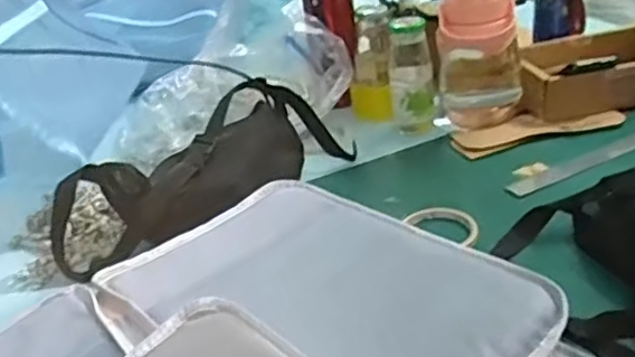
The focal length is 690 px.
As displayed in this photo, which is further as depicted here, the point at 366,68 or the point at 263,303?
the point at 366,68

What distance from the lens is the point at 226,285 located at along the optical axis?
0.523 m

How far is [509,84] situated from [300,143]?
304 mm

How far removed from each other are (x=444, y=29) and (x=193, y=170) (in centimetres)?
38.7

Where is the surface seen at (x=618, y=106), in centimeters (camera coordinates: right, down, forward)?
(42.4, -10.1, 98.6)

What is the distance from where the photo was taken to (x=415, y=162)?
93.0 cm

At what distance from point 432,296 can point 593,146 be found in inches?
21.37

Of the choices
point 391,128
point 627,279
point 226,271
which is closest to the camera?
point 226,271

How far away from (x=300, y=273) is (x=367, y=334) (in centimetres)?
7.4

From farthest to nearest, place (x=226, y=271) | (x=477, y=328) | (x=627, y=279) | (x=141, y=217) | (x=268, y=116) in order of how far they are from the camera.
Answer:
(x=268, y=116) → (x=141, y=217) → (x=627, y=279) → (x=226, y=271) → (x=477, y=328)

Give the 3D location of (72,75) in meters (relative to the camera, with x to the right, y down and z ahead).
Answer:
(-0.332, -0.139, 0.932)

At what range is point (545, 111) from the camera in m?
0.946

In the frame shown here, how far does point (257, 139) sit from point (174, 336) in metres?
0.429

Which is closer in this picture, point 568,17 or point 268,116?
point 268,116

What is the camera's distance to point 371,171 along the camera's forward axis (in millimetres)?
915

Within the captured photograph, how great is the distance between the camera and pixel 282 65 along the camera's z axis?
108.2 centimetres

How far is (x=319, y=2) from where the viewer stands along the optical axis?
1.035 metres

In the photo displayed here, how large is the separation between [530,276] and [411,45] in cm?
50.7

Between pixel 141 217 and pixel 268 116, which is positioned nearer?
pixel 141 217

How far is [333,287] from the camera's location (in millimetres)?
503

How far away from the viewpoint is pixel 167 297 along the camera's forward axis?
0.526 m

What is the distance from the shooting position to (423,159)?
3.073 feet

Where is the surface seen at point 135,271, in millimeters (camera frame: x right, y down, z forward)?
(-149, 76, 565)
